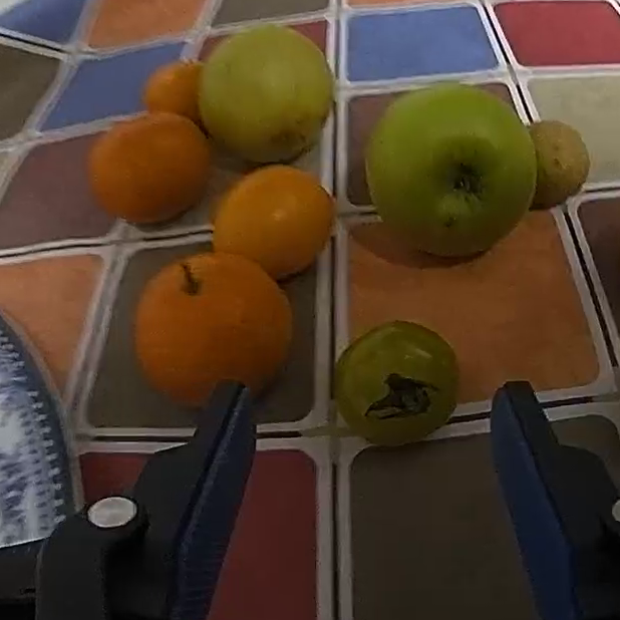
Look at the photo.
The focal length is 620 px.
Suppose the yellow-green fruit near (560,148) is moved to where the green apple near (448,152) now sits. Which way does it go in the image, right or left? left
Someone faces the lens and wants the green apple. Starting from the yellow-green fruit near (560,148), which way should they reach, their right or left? right
